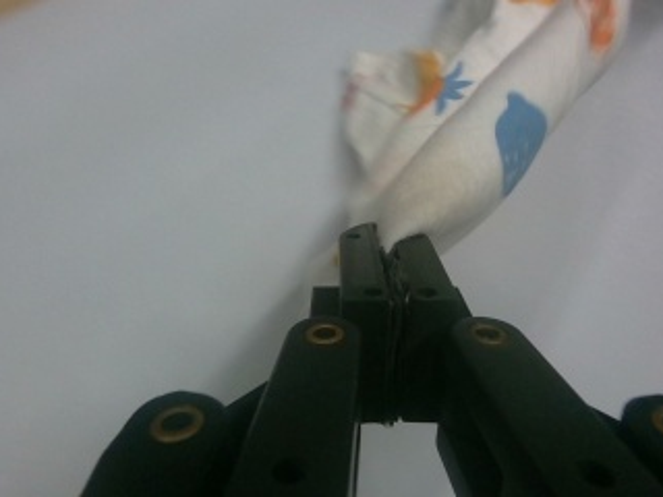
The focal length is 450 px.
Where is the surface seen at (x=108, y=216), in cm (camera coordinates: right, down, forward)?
(-10.4, -1.5, 20.9)

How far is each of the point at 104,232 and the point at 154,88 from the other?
99 mm

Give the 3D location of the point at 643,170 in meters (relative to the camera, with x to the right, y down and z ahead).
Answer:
(0.155, -0.039, 0.220)

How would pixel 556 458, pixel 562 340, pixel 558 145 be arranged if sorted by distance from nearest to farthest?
1. pixel 556 458
2. pixel 562 340
3. pixel 558 145

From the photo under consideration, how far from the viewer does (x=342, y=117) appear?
238 mm

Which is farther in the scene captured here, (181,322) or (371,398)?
(181,322)

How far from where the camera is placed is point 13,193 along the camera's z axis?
0.713 ft

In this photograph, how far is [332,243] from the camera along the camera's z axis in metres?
0.199

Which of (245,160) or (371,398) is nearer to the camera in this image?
(371,398)

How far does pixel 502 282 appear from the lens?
0.188 m

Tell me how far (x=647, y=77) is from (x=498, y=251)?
0.525 ft

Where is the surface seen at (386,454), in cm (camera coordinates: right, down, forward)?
(1.9, 7.2, 15.5)

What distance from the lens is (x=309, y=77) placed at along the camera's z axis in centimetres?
25.4

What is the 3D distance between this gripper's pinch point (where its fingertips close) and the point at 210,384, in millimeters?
92

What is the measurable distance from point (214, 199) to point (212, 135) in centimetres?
4.2

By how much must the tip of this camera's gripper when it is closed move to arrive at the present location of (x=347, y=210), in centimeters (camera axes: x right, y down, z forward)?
(-0.5, -2.4, 9.6)

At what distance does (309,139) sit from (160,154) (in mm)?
76

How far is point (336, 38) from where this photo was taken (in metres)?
0.273

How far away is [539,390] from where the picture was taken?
61mm

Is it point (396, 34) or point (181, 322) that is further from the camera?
point (396, 34)

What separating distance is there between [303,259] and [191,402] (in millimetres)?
135

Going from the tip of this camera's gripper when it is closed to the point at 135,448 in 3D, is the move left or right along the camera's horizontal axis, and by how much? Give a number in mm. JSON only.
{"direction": "left", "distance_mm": 35}

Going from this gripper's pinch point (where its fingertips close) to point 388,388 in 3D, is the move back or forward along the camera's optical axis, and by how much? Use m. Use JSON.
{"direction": "back", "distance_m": 0.028}

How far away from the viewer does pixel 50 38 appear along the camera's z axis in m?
0.282

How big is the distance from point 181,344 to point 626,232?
0.656 ft

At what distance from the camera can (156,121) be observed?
24.2 cm

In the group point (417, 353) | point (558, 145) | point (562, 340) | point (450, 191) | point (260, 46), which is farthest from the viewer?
point (260, 46)
